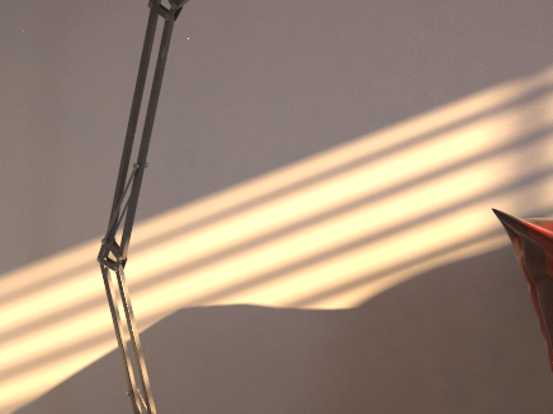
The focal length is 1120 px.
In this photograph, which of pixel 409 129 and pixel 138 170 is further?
pixel 409 129

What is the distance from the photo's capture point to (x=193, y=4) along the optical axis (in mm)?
1935

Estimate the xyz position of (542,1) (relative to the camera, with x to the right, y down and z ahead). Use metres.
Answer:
(0.43, -0.33, 1.90)

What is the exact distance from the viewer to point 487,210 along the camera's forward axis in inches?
77.0

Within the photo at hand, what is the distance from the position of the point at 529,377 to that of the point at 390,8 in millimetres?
688

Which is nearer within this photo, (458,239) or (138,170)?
(138,170)

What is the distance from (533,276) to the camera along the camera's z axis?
1764 mm

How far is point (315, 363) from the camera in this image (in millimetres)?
2010

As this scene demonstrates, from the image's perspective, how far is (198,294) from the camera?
2.01m

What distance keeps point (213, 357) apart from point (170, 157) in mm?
368

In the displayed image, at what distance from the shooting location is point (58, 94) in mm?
1969

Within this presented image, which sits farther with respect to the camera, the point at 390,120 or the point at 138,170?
the point at 390,120

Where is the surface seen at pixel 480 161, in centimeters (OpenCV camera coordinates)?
(35, -8, 195)

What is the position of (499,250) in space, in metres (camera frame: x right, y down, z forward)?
(0.39, 0.08, 1.97)

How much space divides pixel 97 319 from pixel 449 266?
637mm

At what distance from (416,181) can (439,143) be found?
7cm

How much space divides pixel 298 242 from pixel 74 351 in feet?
1.51

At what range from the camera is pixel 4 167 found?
1990mm

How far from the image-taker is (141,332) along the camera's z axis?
2020 mm

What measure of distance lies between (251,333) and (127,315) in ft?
1.01

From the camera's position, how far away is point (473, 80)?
1928 mm
